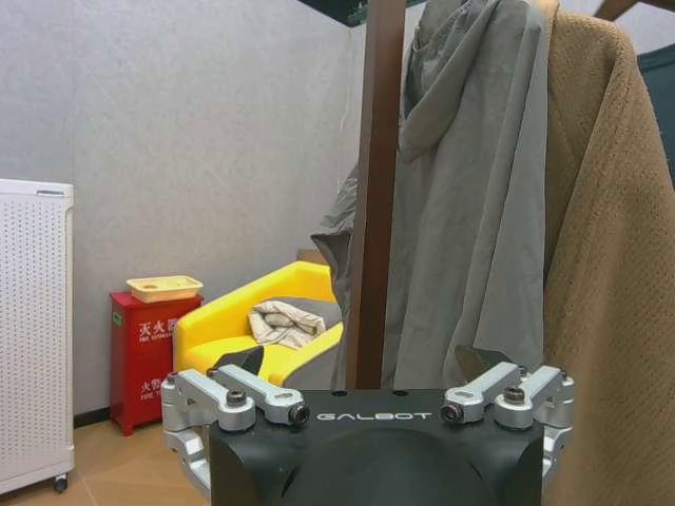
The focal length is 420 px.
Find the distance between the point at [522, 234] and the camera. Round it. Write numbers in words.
Thirty-one centimetres
